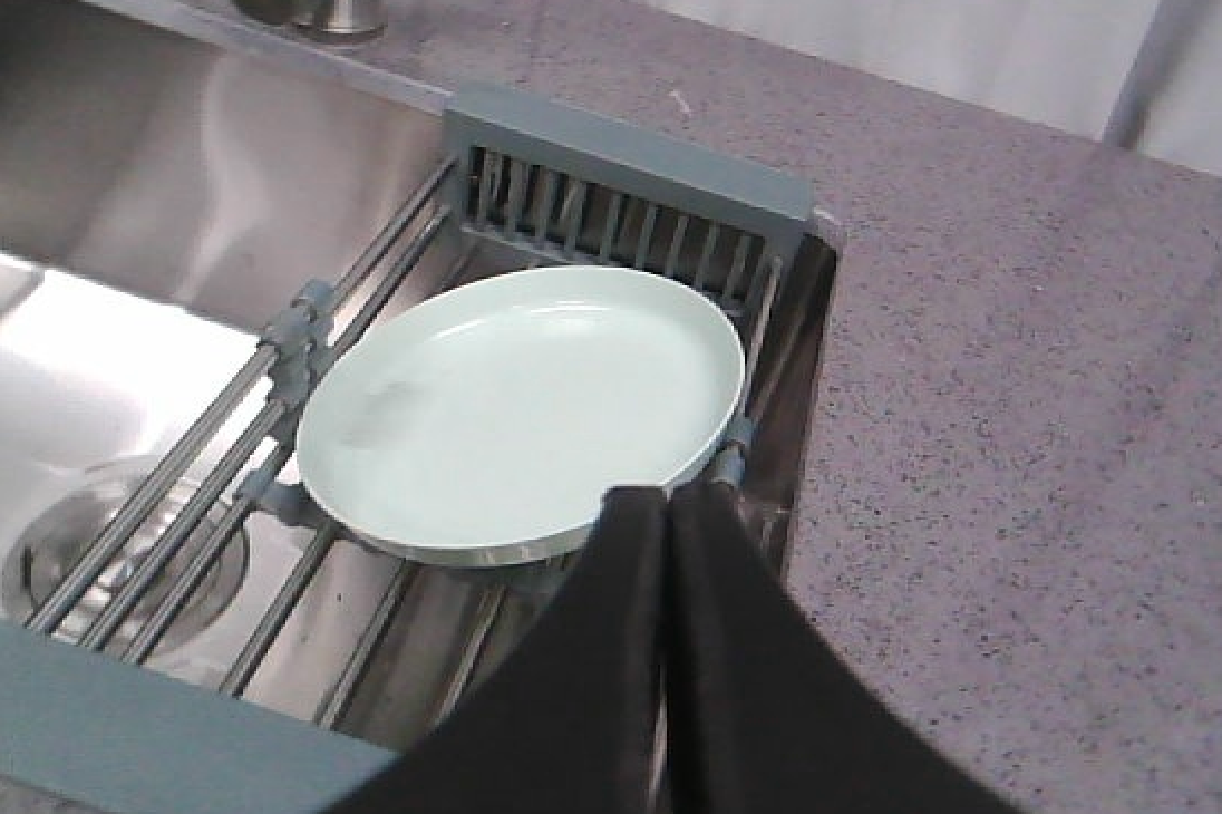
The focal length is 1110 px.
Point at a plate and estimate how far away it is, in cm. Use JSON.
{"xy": [467, 438], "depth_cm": 46.0}
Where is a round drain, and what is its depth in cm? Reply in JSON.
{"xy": [56, 538], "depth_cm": 55.3}
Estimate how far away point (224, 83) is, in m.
0.585
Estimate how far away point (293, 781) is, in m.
0.277
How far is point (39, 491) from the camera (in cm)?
56.6
